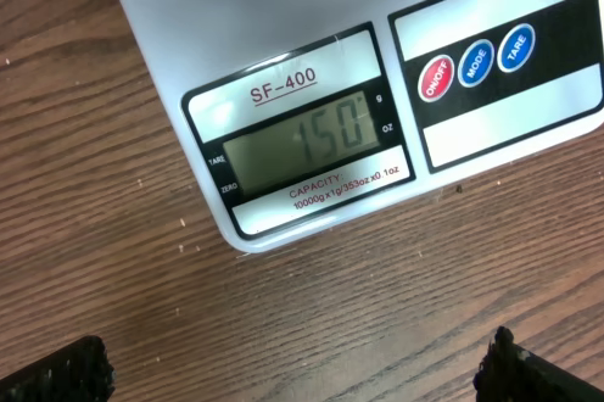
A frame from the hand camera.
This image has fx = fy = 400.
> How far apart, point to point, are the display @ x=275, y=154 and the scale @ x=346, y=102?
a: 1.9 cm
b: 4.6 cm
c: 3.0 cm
c
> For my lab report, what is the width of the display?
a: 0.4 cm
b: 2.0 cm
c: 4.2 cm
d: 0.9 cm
b
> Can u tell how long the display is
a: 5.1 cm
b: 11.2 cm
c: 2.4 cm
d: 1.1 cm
a
